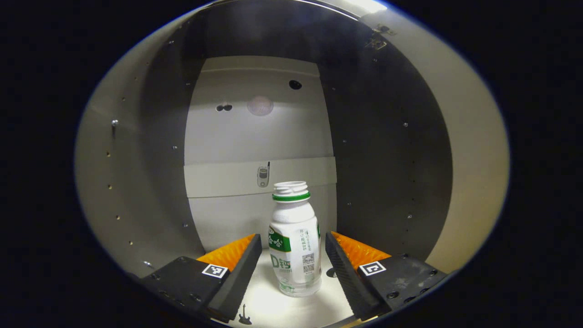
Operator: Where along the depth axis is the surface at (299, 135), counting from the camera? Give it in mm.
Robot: 329 mm.
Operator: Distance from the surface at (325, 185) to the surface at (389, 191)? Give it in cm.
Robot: Close to 15.7 cm.
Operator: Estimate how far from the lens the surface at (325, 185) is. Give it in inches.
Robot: Looks like 13.3 in.
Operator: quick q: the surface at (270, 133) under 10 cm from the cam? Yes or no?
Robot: no
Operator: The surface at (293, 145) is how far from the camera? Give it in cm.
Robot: It's about 32.2 cm away.
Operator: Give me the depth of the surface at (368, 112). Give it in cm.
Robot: I'd say 23.4 cm.
